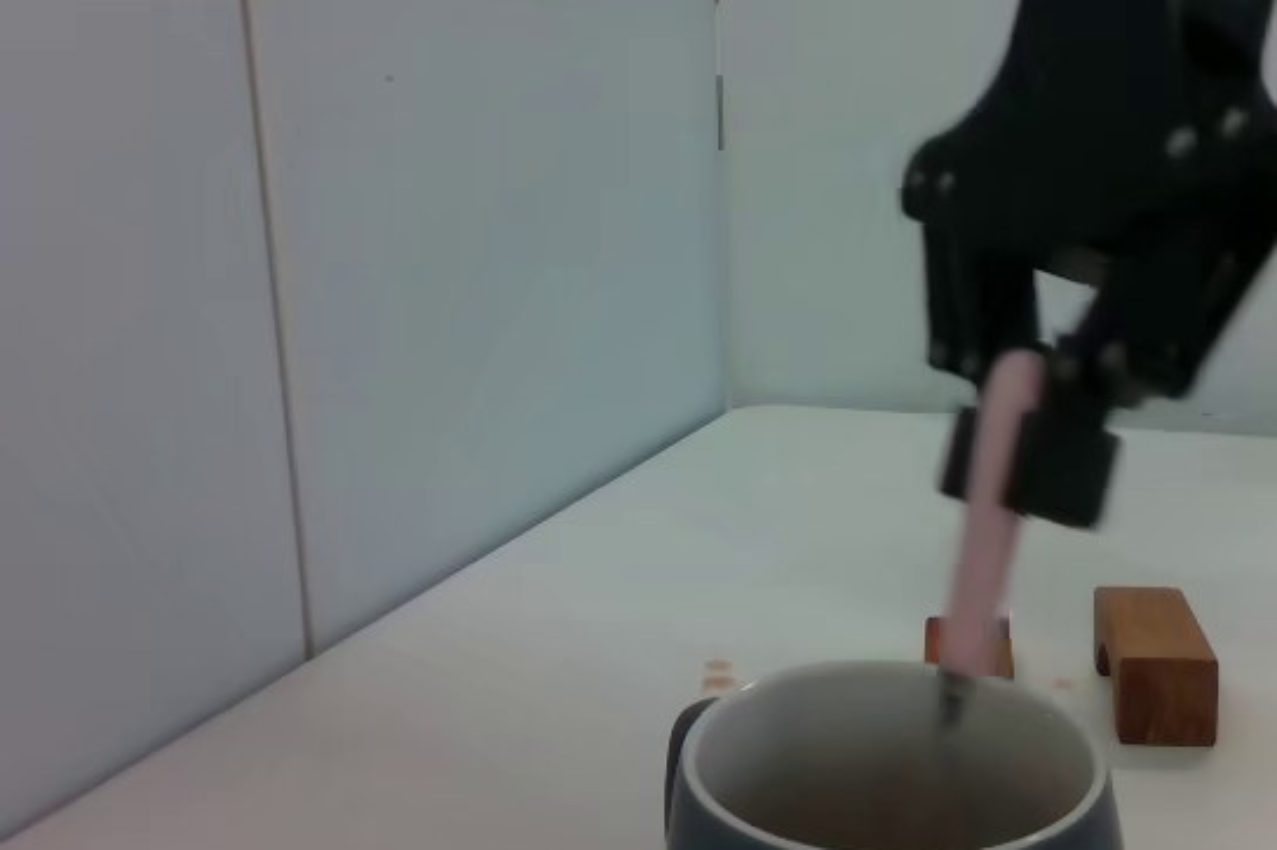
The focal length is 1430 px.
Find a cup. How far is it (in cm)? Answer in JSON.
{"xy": [832, 815], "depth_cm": 29.9}
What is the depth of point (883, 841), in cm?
29.8
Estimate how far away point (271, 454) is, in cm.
52.9
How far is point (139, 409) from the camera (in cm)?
46.9
